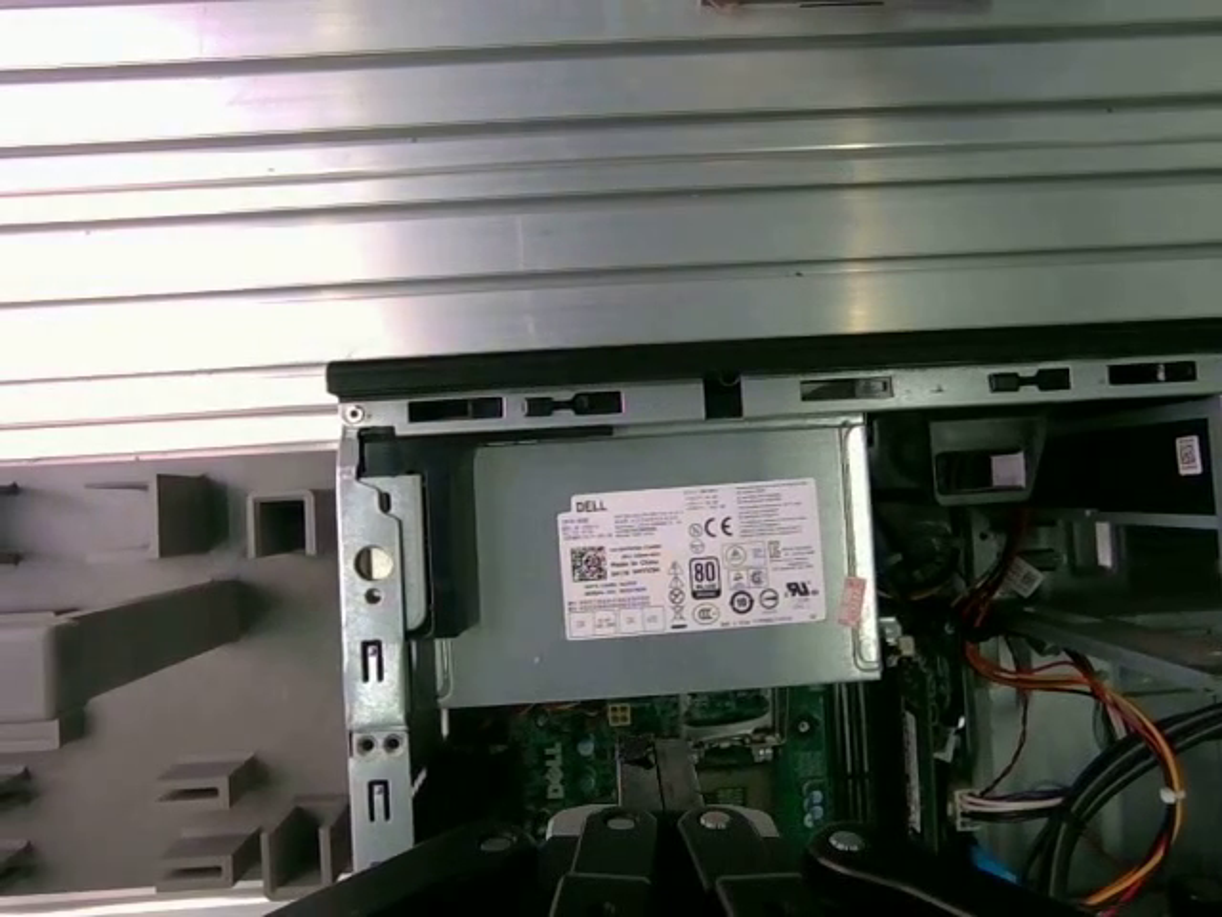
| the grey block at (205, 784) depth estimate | 34 cm |
